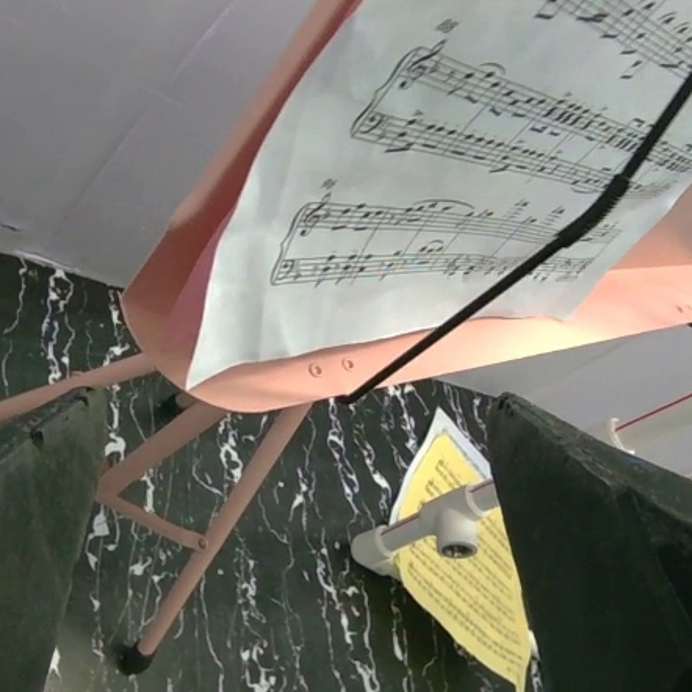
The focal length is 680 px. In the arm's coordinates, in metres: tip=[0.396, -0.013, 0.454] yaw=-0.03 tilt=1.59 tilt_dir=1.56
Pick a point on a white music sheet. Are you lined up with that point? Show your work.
White music sheet: pixel (484, 90)
Where the gripper would land if lowered straight down: left of the picture
Offset right in the picture ≈ 0.002 m
Offset up in the picture ≈ 0.048 m
Picture right, in the arm's axes = (cos(yaw), sin(yaw)) = (cos(-0.03), sin(-0.03)) = (1.000, -0.030)
Picture up, in the arm's axes = (-sin(yaw), cos(yaw)) = (0.030, 1.000)
Move = offset right × picture right + offset up × picture up = 0.002 × (1.000, -0.030) + 0.048 × (0.030, 1.000) = (0.003, 0.048) m
Goal = tip + move = (0.396, -0.013) + (0.003, 0.048) = (0.399, 0.035) m
Distance to move = √(0.003² + 0.048²) = 0.048 m
Lined up (within 0.02 m)? 0.048 ≥ 0.02, so no
